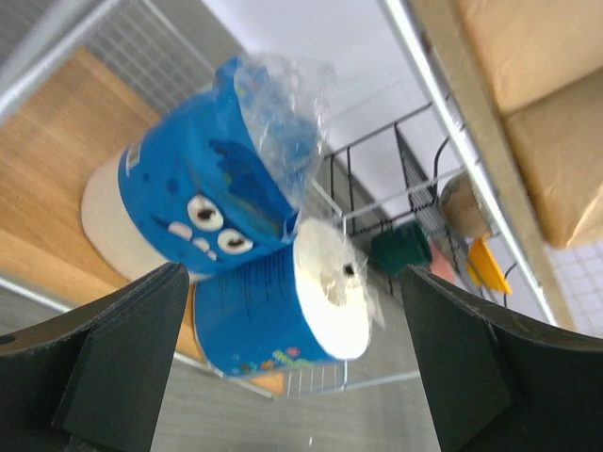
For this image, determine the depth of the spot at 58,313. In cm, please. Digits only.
22.1
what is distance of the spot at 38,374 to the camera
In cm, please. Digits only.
6.4
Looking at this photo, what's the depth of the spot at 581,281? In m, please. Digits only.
0.783
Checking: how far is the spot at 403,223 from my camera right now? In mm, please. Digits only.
667
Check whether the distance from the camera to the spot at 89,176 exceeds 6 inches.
Yes.
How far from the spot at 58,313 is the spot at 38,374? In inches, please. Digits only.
7.4
